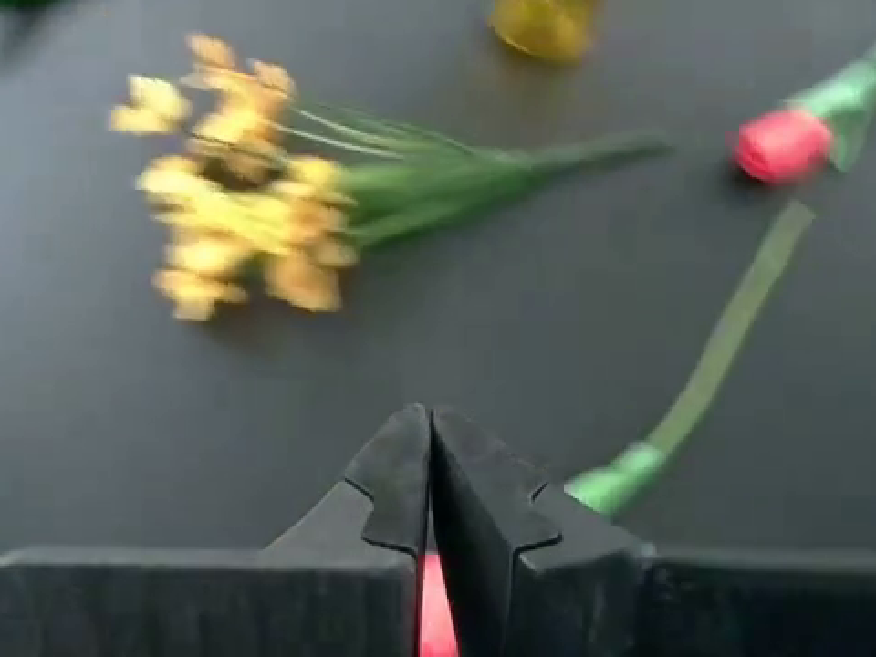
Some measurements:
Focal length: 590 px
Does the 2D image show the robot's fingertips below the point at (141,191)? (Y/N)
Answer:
Y
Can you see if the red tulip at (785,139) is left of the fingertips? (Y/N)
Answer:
N
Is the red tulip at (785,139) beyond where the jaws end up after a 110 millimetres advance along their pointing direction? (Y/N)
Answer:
Y
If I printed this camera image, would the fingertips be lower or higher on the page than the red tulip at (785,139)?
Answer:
lower
